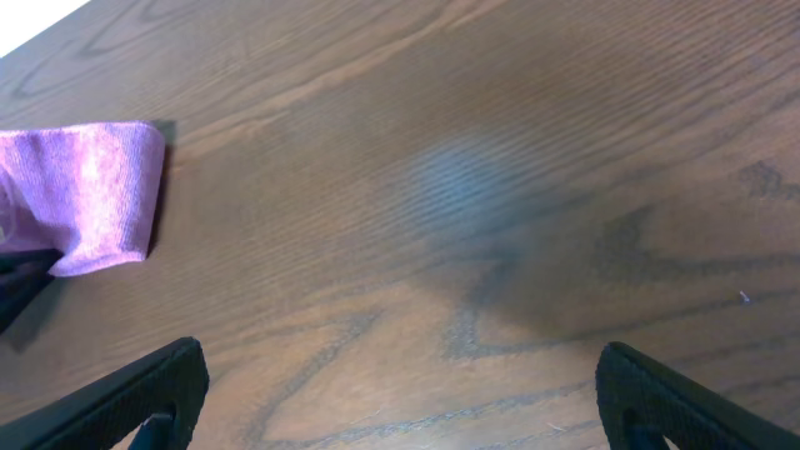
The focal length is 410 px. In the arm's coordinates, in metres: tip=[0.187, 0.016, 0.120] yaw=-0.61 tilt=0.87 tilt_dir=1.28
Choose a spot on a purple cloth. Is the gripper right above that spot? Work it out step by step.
Purple cloth: at (81, 169)
Going straight down, the gripper lands at: (484, 381)
Gap right in the picture ≈ -0.311 m
Gap up in the picture ≈ 0.160 m
Picture right, in the arm's axes = (cos(yaw), sin(yaw)) = (cos(-0.61), sin(-0.61)) = (0.820, -0.573)
Picture up, in the arm's axes = (-sin(yaw), cos(yaw)) = (0.573, 0.820)
Move = gap right · picture right + gap up · picture up = -0.311 · (0.820, -0.573) + 0.160 · (0.573, 0.820) = (-0.163, 0.309) m
New position = tip + move = (0.187, 0.016) + (-0.163, 0.309) = (0.024, 0.325) m
Length of the move = √((-0.163)² + 0.309²) = 0.349 m
Lined up (within 0.02 m)? 0.349 ≥ 0.02, so no
